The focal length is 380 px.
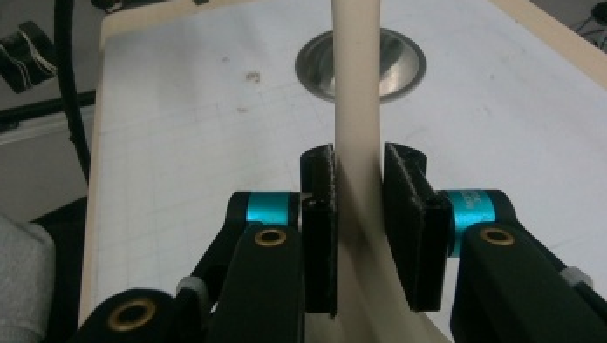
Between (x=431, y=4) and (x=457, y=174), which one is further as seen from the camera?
(x=431, y=4)

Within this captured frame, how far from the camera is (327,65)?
427 mm

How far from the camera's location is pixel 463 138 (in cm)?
34.0

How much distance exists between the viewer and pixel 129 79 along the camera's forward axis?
0.45 metres

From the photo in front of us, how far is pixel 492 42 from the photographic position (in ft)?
1.40

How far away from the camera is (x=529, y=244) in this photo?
0.209 feet

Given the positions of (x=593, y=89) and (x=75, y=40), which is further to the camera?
(x=75, y=40)

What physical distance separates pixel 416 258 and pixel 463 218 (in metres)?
0.01

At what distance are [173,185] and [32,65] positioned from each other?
5.298 ft

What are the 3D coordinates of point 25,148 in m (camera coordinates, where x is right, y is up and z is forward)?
(-0.949, 0.078, 1.324)

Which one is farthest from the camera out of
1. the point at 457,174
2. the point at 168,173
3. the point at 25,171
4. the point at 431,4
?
the point at 25,171

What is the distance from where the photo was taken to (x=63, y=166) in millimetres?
1260

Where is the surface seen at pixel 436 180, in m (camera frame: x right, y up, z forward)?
(0.112, -0.007, 0.313)

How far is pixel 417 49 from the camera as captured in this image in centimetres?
42.8

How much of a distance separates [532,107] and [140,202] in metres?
0.38

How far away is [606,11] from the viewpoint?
60.88 inches

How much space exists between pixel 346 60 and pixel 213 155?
0.28m

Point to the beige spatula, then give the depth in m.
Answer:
(356, 86), 0.097 m
